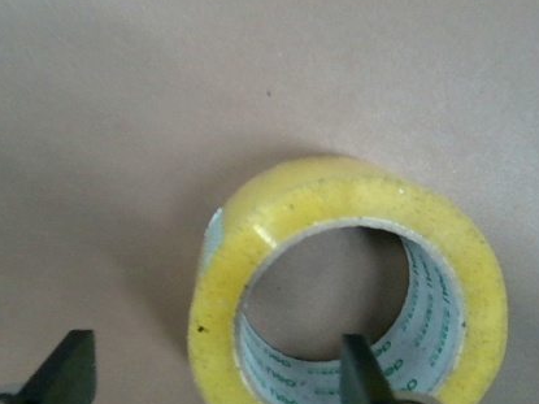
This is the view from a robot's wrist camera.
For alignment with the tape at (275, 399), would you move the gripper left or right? right
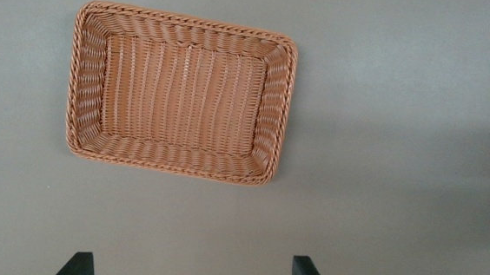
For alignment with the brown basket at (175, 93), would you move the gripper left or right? left
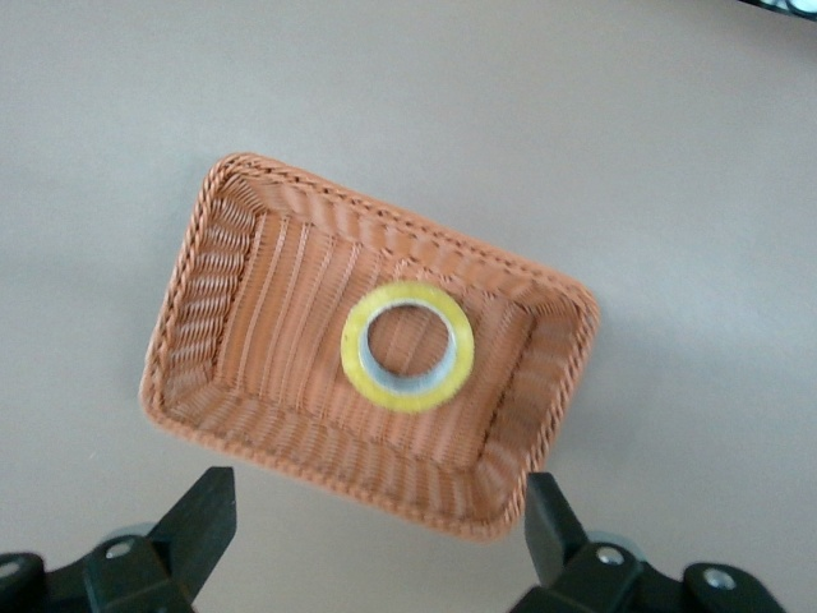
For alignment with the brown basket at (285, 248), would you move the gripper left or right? left
